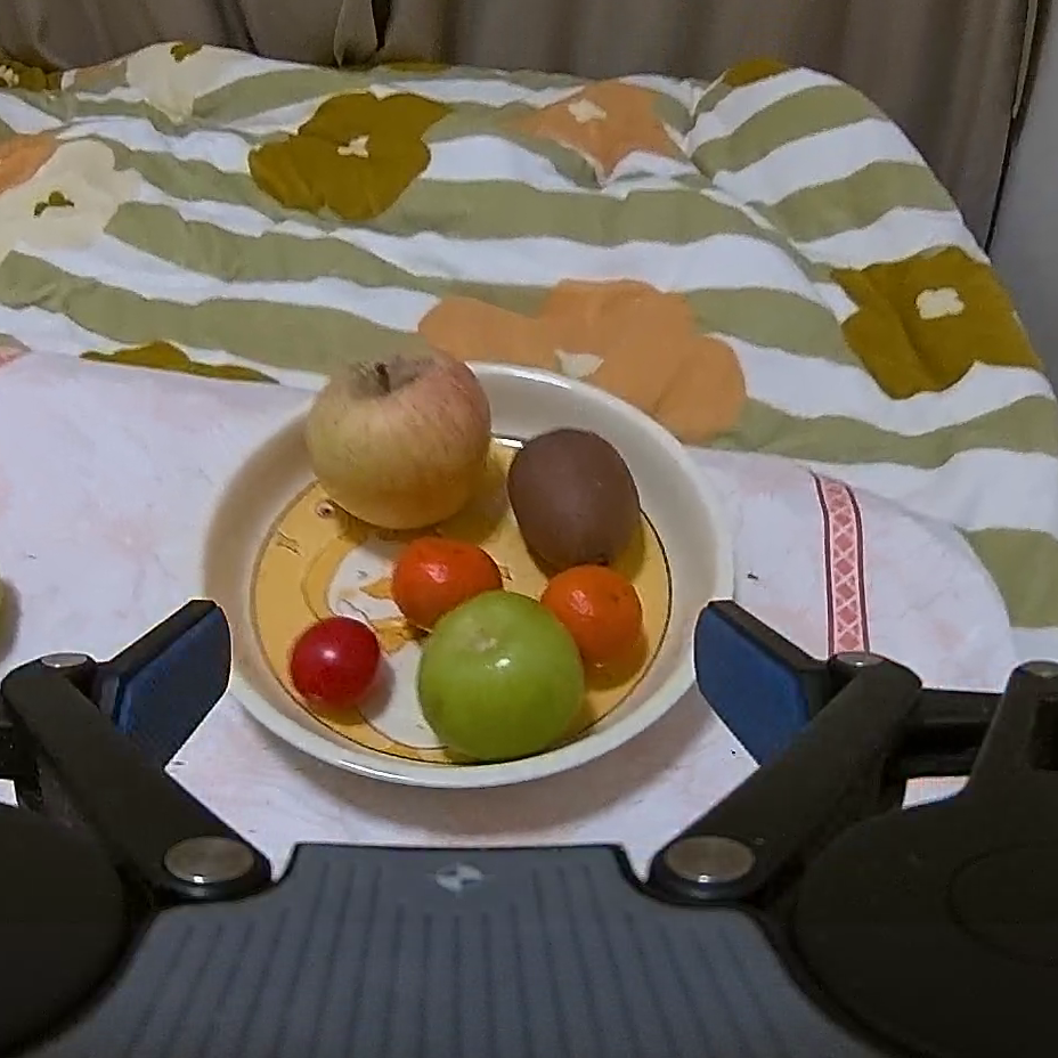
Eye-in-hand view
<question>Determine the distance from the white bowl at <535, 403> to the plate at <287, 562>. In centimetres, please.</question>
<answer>About 12.9 centimetres.</answer>
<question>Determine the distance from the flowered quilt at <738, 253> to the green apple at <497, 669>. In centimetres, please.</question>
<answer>About 64.3 centimetres.</answer>
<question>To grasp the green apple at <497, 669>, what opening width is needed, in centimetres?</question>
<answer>About 5.1 centimetres.</answer>
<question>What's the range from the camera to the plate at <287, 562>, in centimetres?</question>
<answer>About 33.9 centimetres.</answer>
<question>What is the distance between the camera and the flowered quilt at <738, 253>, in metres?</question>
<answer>About 0.787 metres.</answer>
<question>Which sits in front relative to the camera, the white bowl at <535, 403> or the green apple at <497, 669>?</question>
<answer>The green apple.</answer>
